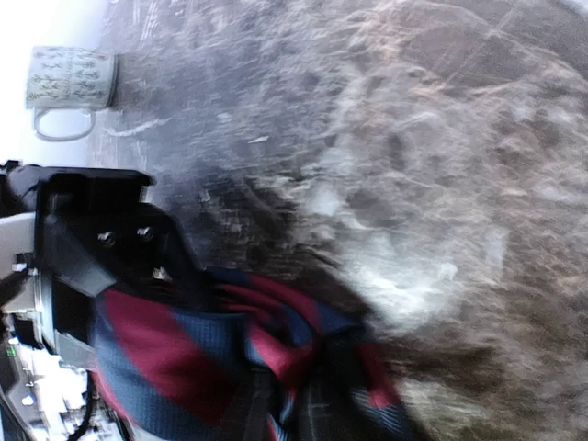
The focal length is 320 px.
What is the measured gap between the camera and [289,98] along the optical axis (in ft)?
0.339

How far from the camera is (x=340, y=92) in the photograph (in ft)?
0.287

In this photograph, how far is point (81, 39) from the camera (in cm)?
51.8

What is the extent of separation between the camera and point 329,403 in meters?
0.070

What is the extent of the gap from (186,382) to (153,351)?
0.54 inches

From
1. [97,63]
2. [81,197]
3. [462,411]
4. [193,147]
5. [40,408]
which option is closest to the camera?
[462,411]

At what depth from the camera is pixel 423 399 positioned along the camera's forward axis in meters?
0.073

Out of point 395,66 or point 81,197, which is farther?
point 81,197

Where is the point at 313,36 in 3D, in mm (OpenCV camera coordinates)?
(9, -61, 92)

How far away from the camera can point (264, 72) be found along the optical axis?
0.371 feet

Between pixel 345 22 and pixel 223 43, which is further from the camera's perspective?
pixel 223 43

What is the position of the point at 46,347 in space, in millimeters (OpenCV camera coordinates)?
(-128, 68, 126)

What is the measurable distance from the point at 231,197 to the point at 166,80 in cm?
11.9

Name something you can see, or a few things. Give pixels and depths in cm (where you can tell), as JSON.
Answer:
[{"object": "tie", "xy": [166, 359]}, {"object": "patterned mug", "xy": [69, 83], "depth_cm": 29.3}]

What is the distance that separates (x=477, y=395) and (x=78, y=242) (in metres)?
0.138

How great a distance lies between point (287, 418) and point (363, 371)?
0.085 feet

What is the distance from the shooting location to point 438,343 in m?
0.070

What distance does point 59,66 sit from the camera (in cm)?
27.8
